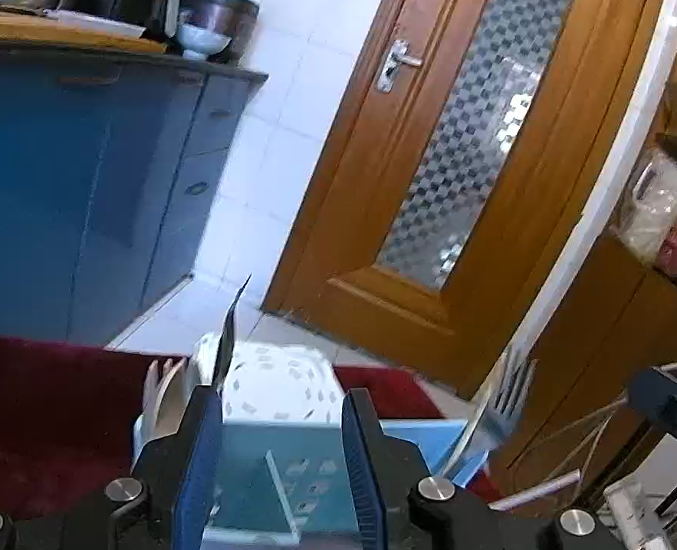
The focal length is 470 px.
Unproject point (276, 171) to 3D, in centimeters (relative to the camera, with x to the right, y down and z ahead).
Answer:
(-20.6, -34.9, 155.5)

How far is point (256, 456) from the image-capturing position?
21.6 centimetres

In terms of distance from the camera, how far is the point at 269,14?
4.492ft

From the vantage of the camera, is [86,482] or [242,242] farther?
[242,242]

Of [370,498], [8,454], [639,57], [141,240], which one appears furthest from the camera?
[639,57]

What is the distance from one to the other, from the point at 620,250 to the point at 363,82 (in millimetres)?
936

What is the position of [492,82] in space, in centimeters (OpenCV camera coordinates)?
(50.5, -61.2, 137.0)

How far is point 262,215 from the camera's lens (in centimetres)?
161.3

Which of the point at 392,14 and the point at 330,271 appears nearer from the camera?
the point at 392,14

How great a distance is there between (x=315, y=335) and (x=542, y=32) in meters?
1.328

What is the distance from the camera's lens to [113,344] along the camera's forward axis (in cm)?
120.6

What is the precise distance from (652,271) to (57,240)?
134.1 centimetres

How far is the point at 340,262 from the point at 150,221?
0.697 meters

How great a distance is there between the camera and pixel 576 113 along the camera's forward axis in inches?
53.19

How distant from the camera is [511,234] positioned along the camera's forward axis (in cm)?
151.7

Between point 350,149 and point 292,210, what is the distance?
290mm

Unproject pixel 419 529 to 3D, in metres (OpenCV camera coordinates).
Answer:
(0.015, 0.043, 0.072)

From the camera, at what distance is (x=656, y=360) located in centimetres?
88.7

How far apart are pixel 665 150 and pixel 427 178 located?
794mm

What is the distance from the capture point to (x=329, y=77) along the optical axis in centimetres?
142.7

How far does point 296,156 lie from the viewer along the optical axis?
1.531 m

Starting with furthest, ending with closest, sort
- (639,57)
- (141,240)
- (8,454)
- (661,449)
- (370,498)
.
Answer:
(639,57)
(141,240)
(661,449)
(8,454)
(370,498)

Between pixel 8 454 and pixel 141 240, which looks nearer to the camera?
pixel 8 454
